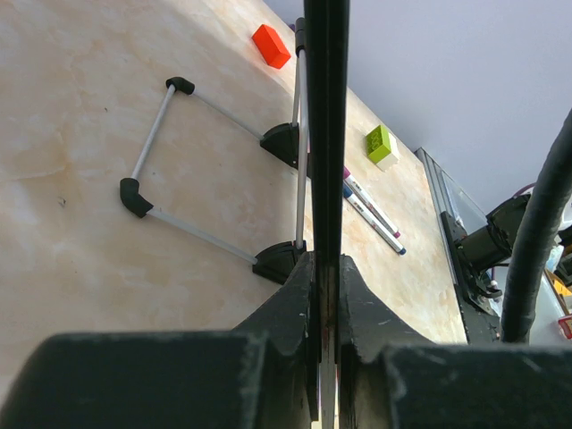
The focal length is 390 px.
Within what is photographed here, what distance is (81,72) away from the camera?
281 mm

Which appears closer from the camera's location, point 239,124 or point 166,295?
point 166,295

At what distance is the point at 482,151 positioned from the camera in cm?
83.0

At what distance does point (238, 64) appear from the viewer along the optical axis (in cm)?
45.2

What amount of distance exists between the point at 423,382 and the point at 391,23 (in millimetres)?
778

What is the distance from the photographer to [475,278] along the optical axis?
57.2 centimetres

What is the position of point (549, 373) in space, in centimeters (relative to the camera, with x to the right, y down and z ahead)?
(2.1, 1.3, 2.9)

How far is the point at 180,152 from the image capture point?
302 mm

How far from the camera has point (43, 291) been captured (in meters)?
0.188

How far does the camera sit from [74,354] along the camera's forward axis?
3.4 centimetres

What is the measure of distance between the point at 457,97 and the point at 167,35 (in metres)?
0.604

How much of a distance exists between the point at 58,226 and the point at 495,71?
792 mm

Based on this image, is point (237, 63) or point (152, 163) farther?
point (237, 63)

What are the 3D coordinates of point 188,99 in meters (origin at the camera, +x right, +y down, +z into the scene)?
(-0.084, -0.100, 0.347)

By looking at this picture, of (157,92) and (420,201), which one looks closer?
(157,92)

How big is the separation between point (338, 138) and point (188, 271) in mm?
201

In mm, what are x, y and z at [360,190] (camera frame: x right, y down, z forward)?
(93, -29, 472)

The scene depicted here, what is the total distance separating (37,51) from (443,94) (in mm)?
707

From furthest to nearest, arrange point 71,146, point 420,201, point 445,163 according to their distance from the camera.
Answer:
point 445,163 → point 420,201 → point 71,146

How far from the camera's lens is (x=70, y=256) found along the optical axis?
205 millimetres

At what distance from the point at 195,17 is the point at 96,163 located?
27.3cm

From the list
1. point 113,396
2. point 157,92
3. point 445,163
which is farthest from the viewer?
point 445,163

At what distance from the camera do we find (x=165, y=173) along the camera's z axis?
0.920 feet
